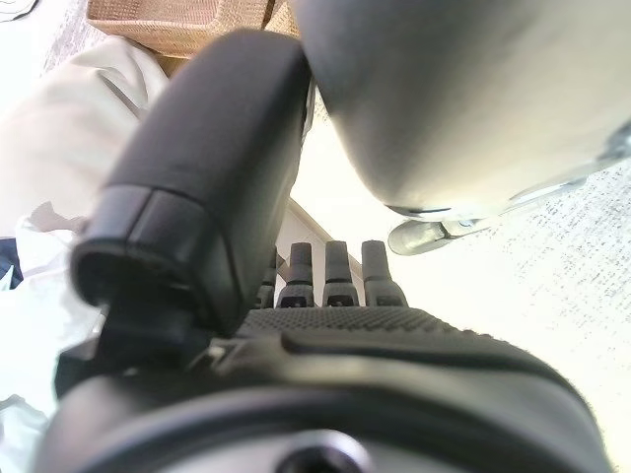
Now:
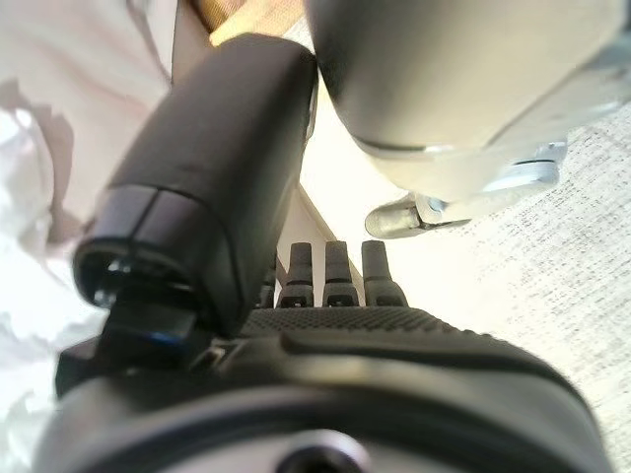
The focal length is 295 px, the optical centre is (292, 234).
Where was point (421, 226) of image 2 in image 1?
[446, 237]
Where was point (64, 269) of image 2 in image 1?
hidden
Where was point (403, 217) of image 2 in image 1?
[426, 230]
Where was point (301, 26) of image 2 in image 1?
hidden
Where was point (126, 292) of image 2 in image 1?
on the gripper
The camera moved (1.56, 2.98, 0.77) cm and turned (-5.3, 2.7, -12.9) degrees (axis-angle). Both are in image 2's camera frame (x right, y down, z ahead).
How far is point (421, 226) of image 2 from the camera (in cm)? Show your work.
Match in image 1: (446, 237)
Lens distortion: small
Corrected for the turn = (446, 237) rotated by (5.3, -2.7, 12.9) degrees = (427, 242)
Parallax in y = 242 - 226 = 16 px
Pixels from centre = 242 - 234 = 8 px
Depth = (focal length * move down - pixels from centre * move ahead) / parallax = (295 * 2.98 - 8 * 0.77) / 16 = (879.1 - 6.16) / 16 = 872.94 / 16 = 54.6 cm
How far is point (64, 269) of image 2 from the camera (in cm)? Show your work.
Match in image 1: hidden, so can't triangulate
Estimated depth ≈ 26.1 cm
